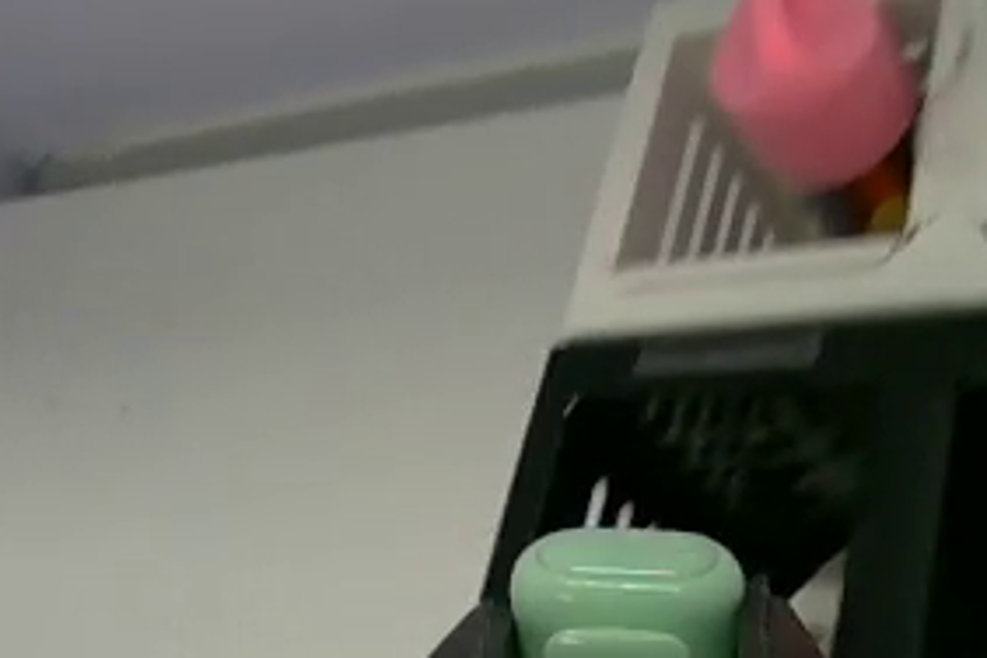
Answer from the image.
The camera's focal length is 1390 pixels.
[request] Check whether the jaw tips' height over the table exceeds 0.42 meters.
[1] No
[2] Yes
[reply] [1] No
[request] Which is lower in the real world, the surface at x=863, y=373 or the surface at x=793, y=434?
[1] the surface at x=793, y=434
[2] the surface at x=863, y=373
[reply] [1] the surface at x=793, y=434
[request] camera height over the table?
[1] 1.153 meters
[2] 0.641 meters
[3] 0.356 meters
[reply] [3] 0.356 meters
